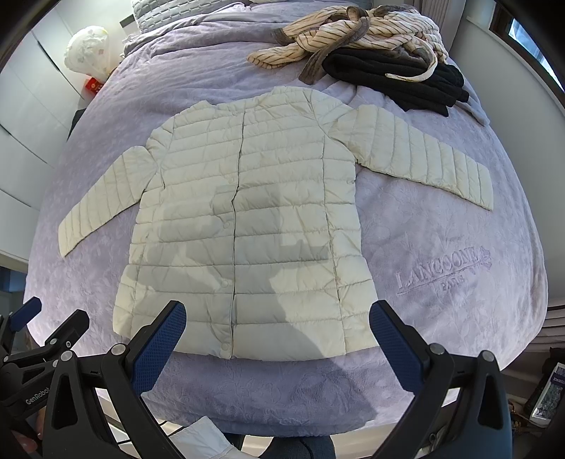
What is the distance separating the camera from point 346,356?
256mm

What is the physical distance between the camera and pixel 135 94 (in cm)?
57.7

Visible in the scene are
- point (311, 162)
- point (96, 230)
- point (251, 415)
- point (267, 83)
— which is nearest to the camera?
point (251, 415)

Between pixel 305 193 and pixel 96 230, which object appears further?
pixel 96 230

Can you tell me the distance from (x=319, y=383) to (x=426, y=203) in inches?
13.55

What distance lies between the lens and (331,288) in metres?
0.276

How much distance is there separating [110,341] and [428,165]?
708 millimetres

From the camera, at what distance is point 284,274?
11.38 inches

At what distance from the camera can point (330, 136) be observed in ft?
1.136

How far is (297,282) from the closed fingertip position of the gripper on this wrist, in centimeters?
15.8

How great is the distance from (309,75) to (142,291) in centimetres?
60.5

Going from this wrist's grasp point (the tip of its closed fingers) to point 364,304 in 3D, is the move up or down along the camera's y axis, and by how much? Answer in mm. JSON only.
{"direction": "down", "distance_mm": 50}

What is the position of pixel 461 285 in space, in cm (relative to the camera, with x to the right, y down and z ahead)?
(31.2, 7.8, 26.3)

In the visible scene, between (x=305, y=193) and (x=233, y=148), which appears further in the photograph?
(x=233, y=148)

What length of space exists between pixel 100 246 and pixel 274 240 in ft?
1.352

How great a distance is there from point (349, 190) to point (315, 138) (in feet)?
0.385

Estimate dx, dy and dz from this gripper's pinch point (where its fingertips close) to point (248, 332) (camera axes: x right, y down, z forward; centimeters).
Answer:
(-3.9, 8.4, 13.6)

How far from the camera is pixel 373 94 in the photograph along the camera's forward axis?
0.401 meters

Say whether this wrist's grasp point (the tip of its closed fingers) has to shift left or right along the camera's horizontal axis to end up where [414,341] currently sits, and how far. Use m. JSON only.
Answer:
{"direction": "right", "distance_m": 0.053}

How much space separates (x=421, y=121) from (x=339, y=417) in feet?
2.039

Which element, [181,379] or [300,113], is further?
[300,113]

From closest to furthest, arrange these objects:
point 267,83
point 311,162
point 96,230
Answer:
point 311,162 < point 96,230 < point 267,83

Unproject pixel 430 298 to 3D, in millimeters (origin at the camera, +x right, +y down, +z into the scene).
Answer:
(239, 91, 269)

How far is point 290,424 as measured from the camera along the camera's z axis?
0.223 meters

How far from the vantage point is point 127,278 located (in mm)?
313

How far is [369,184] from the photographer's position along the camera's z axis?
1.116ft

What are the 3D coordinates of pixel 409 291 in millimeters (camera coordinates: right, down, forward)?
(203, 79, 281)
